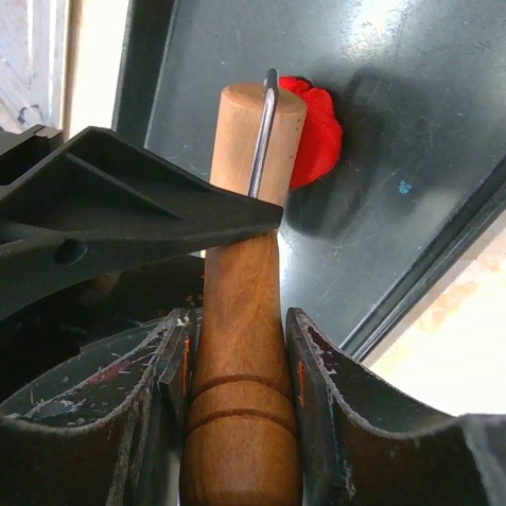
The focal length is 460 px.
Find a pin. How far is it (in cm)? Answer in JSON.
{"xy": [243, 348], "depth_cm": 11.9}
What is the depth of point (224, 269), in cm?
15.3
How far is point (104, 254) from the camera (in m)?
0.136
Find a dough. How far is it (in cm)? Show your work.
Pixel: (317, 128)
Edge pixels: (309, 82), (318, 178)
Span in pixels = sqrt((318 - 309)^2 + (178 - 82)^2) = 96 px
True span: about 4.9 cm
Depth = focal length * true span / span in pixels = 460 * 4.9 / 96 = 23.5 cm
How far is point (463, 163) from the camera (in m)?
0.193
